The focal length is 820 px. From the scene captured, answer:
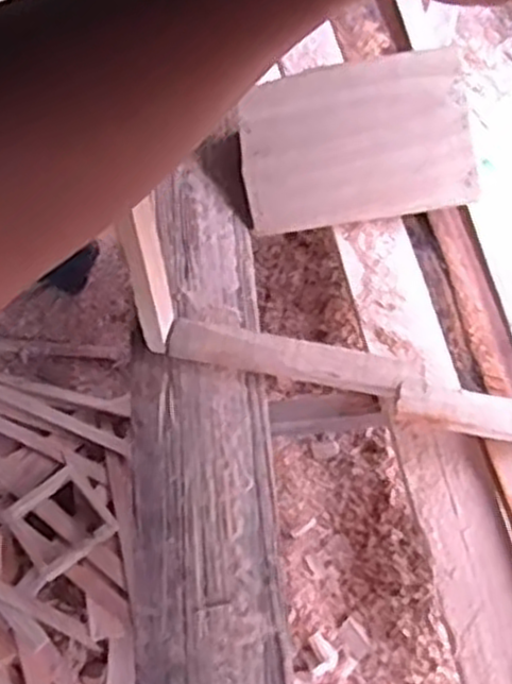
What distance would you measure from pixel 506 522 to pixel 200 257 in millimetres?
466

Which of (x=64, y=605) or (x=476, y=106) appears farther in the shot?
(x=476, y=106)

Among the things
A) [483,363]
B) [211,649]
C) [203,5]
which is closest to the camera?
[203,5]

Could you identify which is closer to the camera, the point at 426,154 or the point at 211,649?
the point at 211,649

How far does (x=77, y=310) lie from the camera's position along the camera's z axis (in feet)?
5.493

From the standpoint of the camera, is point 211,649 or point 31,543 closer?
point 211,649

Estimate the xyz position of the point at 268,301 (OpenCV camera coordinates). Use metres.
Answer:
(0.021, -0.068, 1.373)

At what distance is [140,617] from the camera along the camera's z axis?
0.816 metres

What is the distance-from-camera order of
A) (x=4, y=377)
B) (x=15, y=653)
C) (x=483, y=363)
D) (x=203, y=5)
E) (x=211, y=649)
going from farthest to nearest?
(x=4, y=377) → (x=15, y=653) → (x=483, y=363) → (x=211, y=649) → (x=203, y=5)

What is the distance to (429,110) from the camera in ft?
3.284

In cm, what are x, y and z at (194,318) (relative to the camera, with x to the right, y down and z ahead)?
(-7.2, -2.8, 96.8)

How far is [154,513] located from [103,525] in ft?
2.047

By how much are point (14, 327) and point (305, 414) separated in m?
0.887

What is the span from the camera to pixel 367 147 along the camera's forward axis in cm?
101.8

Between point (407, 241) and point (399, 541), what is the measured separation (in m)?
0.435

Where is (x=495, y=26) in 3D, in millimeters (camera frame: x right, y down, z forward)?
(719, -949, 2457)

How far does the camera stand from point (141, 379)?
0.925 meters

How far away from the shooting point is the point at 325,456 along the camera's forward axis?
1284 millimetres

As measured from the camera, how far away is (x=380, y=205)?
101.2cm

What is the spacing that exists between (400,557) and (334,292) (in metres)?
0.414

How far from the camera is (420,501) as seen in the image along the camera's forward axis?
868 millimetres

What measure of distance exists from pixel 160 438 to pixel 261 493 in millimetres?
126

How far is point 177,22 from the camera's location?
33.8cm
